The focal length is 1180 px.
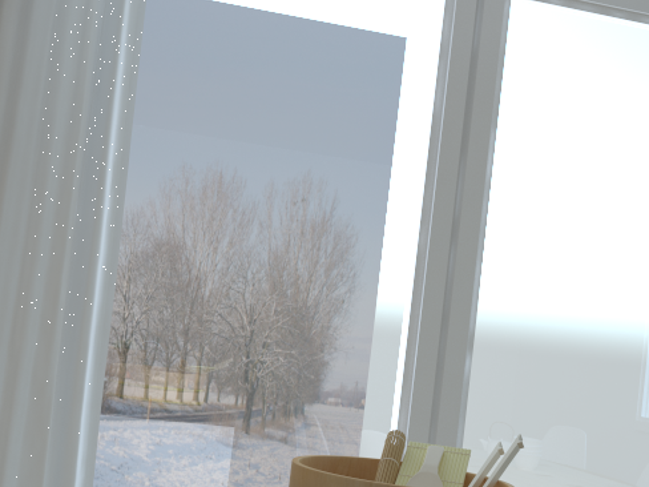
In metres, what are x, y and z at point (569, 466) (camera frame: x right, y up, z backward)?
(0.74, -0.67, -3.57)

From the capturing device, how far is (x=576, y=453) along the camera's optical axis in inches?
141

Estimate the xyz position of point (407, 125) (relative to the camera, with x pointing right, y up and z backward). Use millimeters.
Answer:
(243, 345, -3458)

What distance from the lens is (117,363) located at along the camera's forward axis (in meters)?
3.19

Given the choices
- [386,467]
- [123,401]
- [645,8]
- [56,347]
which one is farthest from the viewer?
[645,8]

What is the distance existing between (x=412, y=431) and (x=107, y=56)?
136 cm

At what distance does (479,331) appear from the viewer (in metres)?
3.50

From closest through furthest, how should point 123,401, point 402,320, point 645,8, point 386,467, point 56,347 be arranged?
1. point 386,467
2. point 56,347
3. point 123,401
4. point 402,320
5. point 645,8

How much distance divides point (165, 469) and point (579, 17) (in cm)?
184

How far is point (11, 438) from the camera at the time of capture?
2.90 meters

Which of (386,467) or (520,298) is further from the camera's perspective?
(520,298)

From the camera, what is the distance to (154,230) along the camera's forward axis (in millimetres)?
3234

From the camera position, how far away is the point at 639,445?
3634 mm

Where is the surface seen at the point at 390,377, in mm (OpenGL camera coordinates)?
(191, -388, -3412)

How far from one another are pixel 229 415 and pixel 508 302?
0.91 metres

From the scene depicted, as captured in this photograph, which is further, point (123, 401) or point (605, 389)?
point (605, 389)

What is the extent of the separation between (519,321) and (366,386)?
518mm

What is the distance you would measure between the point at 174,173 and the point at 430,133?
2.51 ft

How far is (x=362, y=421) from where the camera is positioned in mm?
3384

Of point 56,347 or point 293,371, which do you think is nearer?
point 56,347

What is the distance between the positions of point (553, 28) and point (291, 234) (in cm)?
104

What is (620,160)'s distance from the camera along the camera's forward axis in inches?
144

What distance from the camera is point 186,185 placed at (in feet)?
10.7
